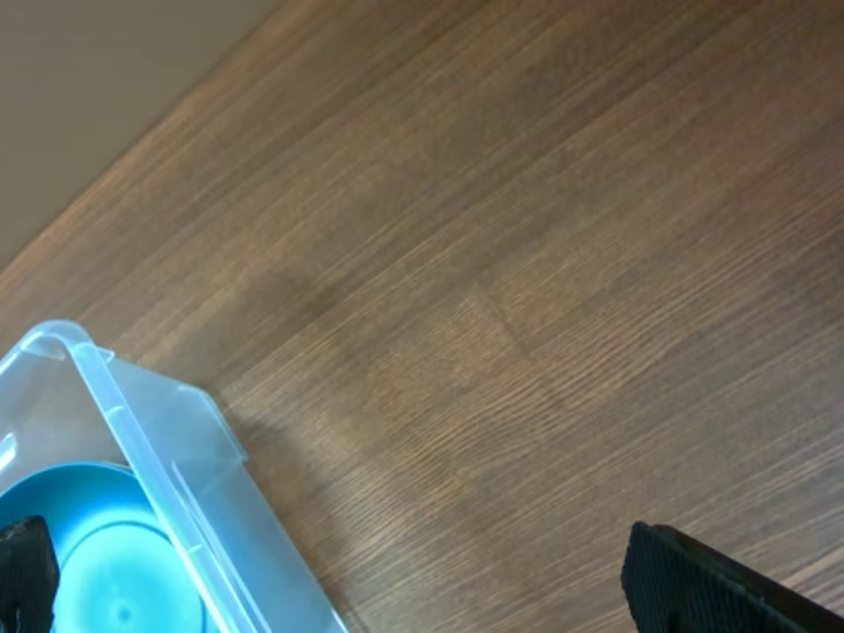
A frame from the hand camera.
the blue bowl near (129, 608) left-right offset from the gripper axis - 0.145m to the left
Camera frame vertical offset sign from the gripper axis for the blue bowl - Down
